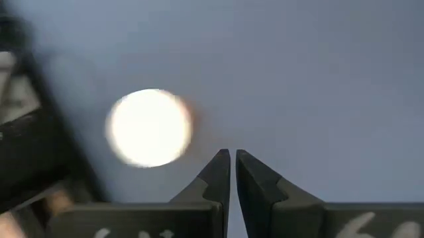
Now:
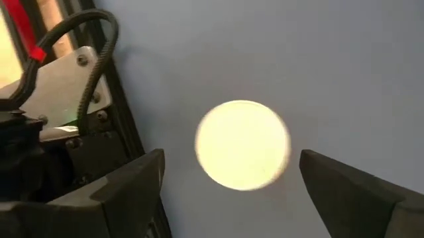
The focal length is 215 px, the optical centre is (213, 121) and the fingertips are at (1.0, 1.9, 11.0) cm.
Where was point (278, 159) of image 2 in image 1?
[180, 142]
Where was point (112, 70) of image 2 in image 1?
[36, 73]
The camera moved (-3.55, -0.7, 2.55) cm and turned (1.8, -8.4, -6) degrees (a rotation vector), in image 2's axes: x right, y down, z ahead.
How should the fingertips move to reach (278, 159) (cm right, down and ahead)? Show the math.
Same point in image 1: (180, 142)
Lens distortion: small
Without the rotation = (180, 142) rotated by (-1.8, 8.4, 6) degrees = (209, 147)
Disparity in x = 209 − 278 = -69 px
Pixels from centre = 209 − 213 = -4 px
Depth = (focal length × move right − pixels from centre × move ahead) / disparity = (215 × (-3.55) − (-4) × 2.55) / (-69) = (-763.25 − (-10.2)) / (-69) = -753.05 / (-69) = 10.9 cm
Right of the camera = (x − centre x) × depth / focal length = (278 − 213) × 10.9 / 215 = 3.3 cm
Down from the camera = (y − centre y) × depth / focal length = (159 − 121) × 10.9 / 215 = 1.9 cm
Offset = (right, down, depth) − fingertips = (3.3, 1.9, 10.9) − (1.0, 1.9, 11.0) = (2.3, 0.0, -0.1) cm
Between the fingers? maybe
